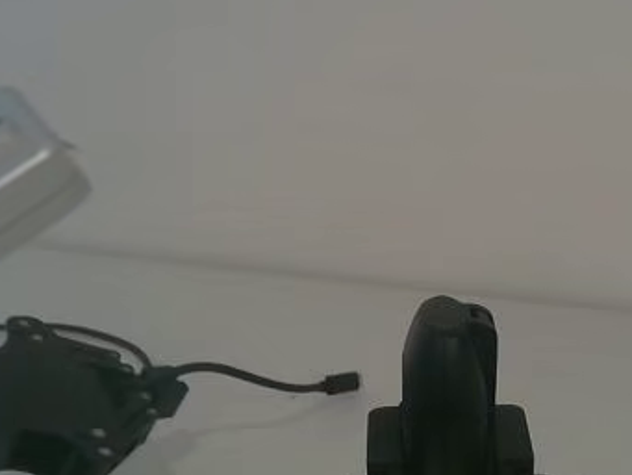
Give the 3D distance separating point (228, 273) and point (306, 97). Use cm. They're about 16.4 cm apart.
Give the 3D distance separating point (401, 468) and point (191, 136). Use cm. They're about 48.9 cm apart.
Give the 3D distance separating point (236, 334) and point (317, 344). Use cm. They're about 6.1 cm apart.
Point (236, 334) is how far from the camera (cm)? I'd estimate 53.3 cm.
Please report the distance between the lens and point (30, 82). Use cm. It's roughly 63.5 cm from the lens.
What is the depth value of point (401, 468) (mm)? Depth: 151 mm.
